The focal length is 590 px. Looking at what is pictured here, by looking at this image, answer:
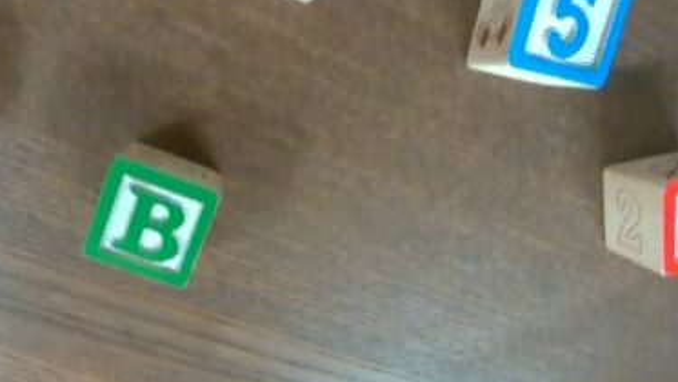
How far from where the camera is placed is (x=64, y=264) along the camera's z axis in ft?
0.613

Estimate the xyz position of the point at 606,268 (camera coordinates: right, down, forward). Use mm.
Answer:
(97, 28, 218)

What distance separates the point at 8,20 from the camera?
0.170 metres

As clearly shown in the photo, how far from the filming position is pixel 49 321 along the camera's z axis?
0.622ft

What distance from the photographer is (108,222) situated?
0.513 feet

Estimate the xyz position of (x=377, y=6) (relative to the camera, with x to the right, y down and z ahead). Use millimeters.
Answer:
(11, -56, 187)

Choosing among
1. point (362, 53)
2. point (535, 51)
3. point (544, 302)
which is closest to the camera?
point (535, 51)

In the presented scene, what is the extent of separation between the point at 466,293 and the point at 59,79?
0.498 feet

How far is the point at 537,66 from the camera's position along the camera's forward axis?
0.545ft

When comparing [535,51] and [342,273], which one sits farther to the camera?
[342,273]

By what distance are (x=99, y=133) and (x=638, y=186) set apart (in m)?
0.170

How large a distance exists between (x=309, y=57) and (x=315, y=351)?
0.100 metres

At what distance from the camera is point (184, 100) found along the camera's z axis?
0.183 meters

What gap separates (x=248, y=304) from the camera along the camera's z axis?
19.9 cm

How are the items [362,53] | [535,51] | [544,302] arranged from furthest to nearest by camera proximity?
[544,302]
[362,53]
[535,51]

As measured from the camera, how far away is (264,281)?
0.199m

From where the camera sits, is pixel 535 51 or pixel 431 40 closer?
pixel 535 51

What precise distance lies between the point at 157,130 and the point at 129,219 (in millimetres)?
37

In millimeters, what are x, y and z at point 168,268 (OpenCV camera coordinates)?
(-48, 22, 162)

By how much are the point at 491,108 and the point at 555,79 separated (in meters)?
0.031

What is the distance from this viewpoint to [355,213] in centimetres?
19.9

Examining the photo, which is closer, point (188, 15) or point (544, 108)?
point (188, 15)

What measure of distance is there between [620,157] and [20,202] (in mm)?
200
